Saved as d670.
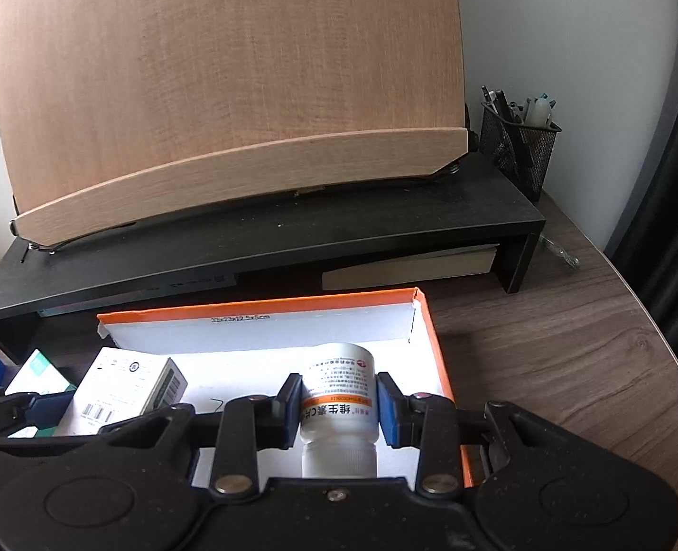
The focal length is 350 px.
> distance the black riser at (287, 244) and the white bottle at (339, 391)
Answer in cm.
About 11.7 centimetres.
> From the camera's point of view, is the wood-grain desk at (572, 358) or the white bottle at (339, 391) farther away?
The wood-grain desk.
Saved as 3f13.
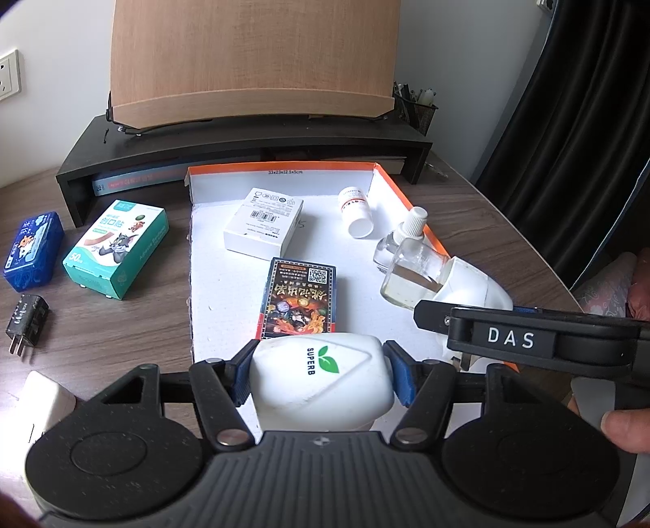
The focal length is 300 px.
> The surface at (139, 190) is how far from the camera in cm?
About 33.2 centimetres.
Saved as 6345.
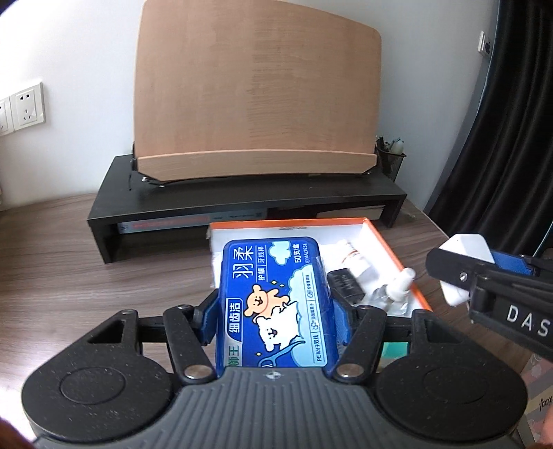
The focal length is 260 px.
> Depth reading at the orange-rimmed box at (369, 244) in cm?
About 36.4 centimetres.
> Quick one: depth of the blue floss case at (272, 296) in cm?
About 12.3 centimetres.
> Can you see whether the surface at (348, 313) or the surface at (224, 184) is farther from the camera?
The surface at (224, 184).
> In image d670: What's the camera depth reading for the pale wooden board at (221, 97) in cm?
About 21.4 centimetres.
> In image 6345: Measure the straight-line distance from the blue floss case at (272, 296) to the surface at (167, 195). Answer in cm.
About 24.4 centimetres.
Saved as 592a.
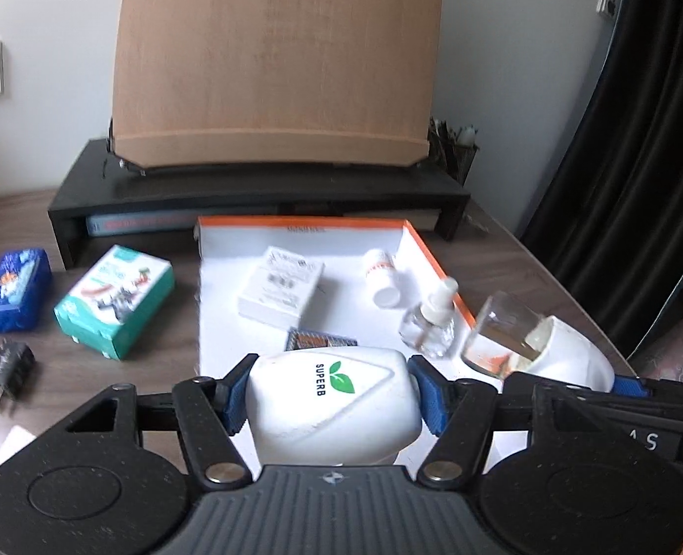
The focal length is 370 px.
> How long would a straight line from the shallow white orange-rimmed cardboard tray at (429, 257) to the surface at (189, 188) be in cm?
About 25.0 centimetres.
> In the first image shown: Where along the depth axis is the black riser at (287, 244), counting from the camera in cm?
About 21.4 centimetres.
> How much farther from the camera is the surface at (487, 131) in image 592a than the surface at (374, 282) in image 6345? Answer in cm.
32.8 centimetres.
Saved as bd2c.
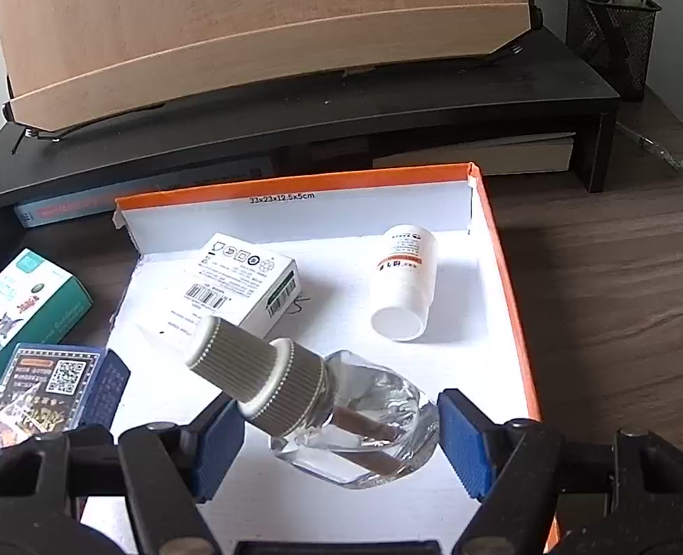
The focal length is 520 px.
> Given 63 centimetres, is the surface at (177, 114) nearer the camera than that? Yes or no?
Yes.
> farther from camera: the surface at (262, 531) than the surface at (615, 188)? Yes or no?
No.
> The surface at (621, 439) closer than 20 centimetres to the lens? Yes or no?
Yes.
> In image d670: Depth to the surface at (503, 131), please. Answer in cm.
About 33.2 centimetres.
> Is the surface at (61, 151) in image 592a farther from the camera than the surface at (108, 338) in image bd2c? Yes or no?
Yes.
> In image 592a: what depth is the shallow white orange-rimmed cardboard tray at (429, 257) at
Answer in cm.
About 36.6 centimetres.
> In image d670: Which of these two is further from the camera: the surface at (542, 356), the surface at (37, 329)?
The surface at (37, 329).
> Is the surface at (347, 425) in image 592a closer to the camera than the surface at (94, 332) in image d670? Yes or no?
Yes.
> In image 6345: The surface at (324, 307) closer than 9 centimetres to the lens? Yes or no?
No.
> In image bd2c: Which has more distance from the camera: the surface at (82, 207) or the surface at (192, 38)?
The surface at (82, 207).
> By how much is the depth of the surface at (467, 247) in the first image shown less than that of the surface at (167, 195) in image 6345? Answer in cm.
4.2 centimetres.
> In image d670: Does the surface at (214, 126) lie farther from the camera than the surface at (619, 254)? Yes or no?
No.
